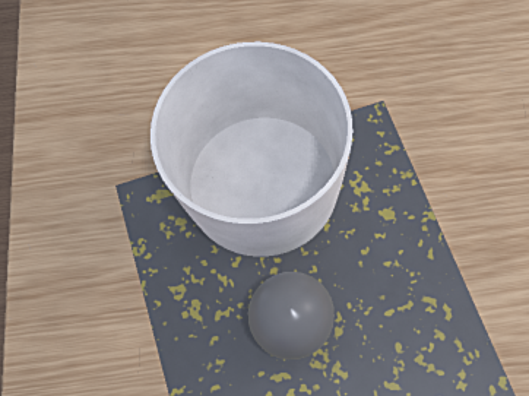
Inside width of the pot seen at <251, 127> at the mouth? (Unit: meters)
0.14

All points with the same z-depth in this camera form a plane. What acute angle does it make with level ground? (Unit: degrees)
21

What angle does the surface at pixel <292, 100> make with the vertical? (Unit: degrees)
4

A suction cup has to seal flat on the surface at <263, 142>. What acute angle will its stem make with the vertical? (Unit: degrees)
0

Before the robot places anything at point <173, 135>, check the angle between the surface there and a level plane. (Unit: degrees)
87

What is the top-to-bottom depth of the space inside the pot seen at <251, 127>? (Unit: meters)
0.11

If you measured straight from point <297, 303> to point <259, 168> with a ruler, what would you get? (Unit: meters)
0.15

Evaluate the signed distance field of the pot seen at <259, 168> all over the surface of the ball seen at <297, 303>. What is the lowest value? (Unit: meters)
0.02

